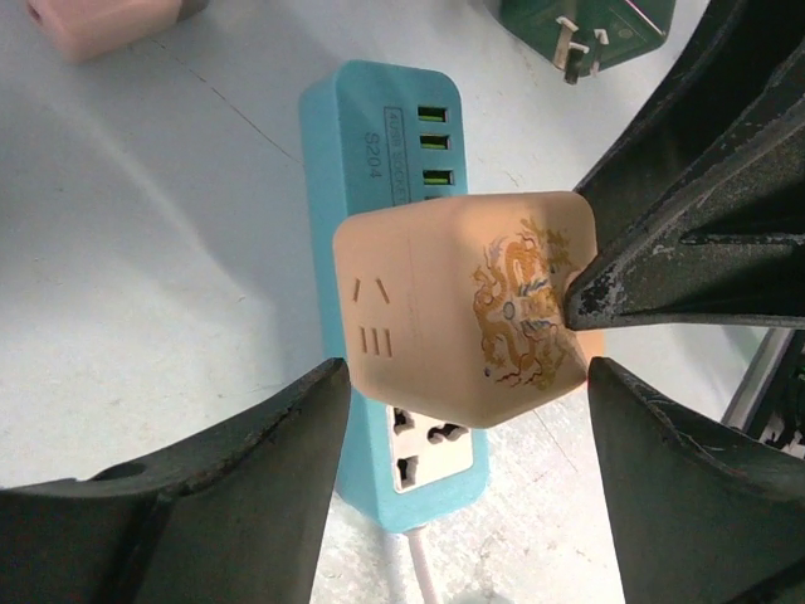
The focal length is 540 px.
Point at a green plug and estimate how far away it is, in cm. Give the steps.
Pixel: (588, 25)
Edge pixels: (522, 42), (664, 42)
Apparent size = 664 − 522 = 142 px
True size ≈ 6.2 cm
Distance from the camera = focal length × true size ÷ apparent size = 540 × 6.2 ÷ 142 = 23.6 cm
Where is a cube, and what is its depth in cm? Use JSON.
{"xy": [462, 307], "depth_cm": 12.3}
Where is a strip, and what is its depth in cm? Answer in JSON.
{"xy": [361, 140], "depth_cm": 17.3}
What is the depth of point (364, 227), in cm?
14.7
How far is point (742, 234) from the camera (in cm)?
13.1
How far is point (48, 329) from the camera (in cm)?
15.1
